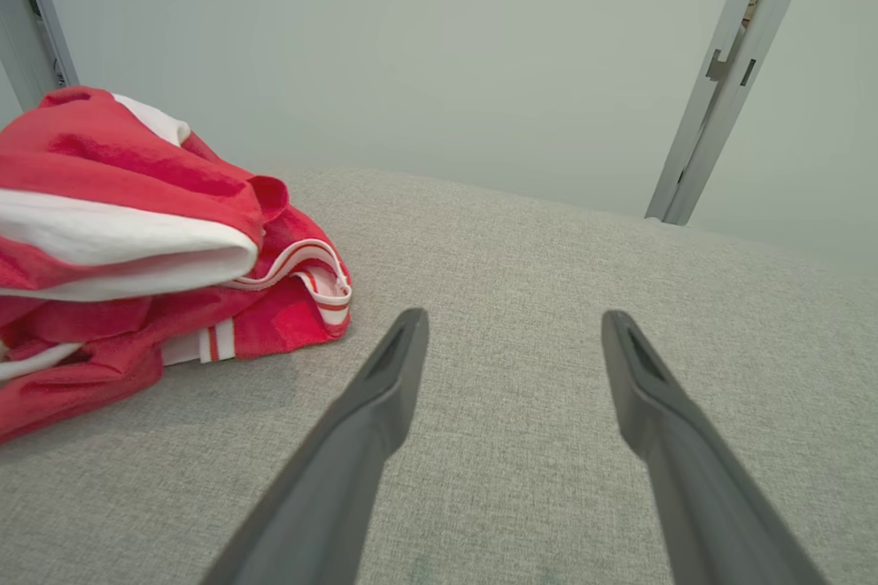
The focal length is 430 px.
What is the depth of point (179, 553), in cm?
15.4
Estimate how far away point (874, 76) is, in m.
0.55
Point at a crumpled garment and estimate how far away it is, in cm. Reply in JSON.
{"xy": [112, 260], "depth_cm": 13.9}
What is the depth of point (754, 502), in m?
0.06
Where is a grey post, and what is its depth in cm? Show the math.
Pixel: (715, 111)
Endpoints: (690, 93), (739, 114)
Span in pixels = sqrt((739 - 690)^2 + (114 - 93)^2) = 53 px
Actual span ≈ 7.8 cm
Depth = focal length * actual span / span in pixels = 430 * 7.8 / 53 = 63.3 cm
